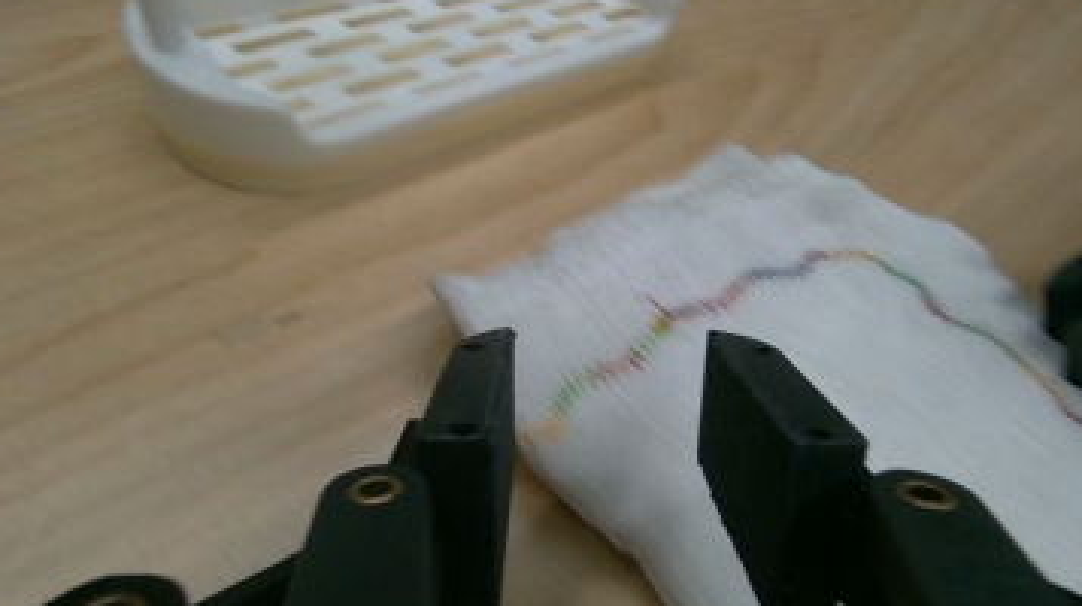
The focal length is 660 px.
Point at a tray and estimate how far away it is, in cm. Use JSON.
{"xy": [389, 77], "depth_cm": 17.3}
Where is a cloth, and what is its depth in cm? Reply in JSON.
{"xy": [841, 380], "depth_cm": 14.1}
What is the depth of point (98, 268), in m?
0.135
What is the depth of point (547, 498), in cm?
12.3
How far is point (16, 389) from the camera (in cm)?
11.6
